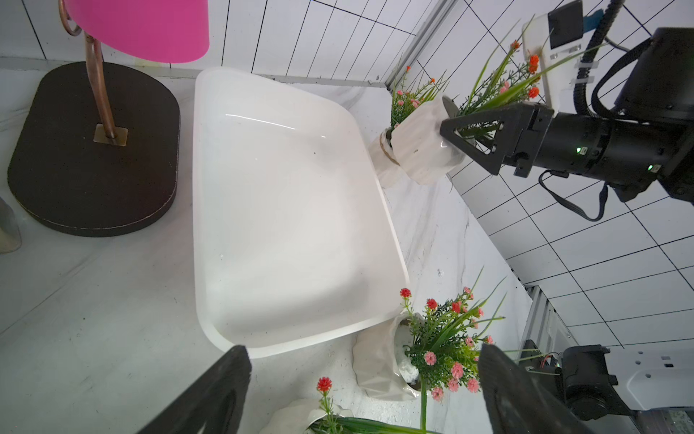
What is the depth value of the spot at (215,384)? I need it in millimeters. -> That's 72 millimeters.
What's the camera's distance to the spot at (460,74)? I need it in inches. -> It's 25.7 inches away.
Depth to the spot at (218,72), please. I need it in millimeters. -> Approximately 328 millimeters.
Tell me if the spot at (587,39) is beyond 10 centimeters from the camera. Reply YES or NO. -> YES
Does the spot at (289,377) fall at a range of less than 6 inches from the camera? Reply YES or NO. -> NO
